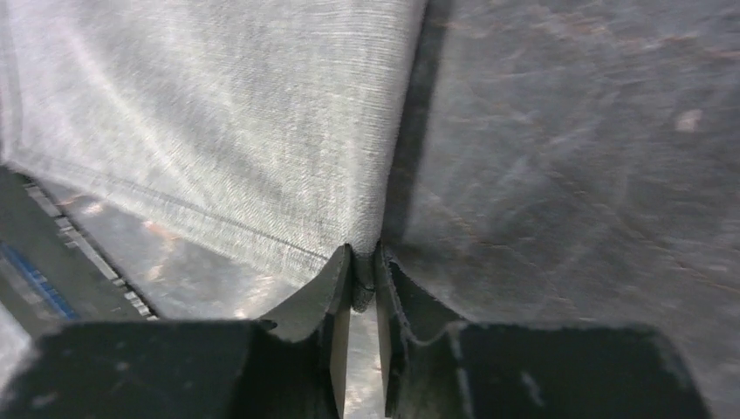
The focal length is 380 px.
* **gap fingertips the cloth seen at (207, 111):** 0.096 m
